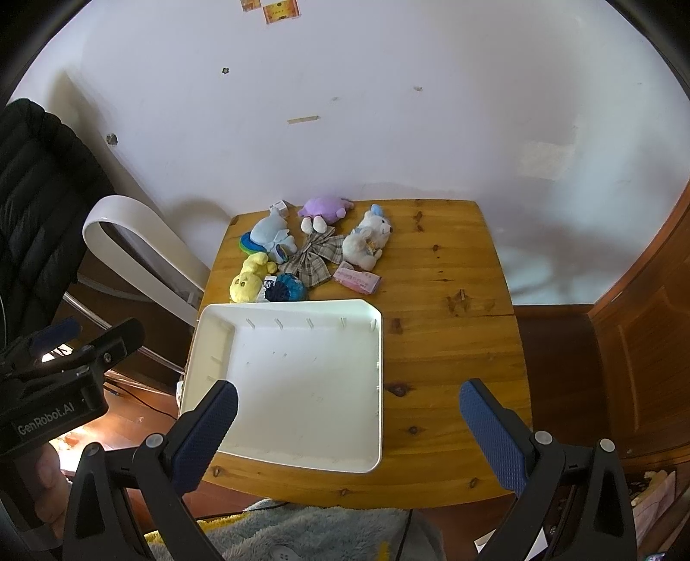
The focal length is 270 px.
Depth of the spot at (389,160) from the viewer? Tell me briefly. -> That's 0.438 m.
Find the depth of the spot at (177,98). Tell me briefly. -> Approximately 0.335 m.
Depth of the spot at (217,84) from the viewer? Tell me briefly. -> Its depth is about 0.318 m.
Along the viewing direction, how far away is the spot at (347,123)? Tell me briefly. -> It's 0.380 m away.
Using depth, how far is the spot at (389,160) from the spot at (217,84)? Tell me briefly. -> 0.347 m or so.
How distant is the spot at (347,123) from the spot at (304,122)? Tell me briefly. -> About 0.078 m apart.
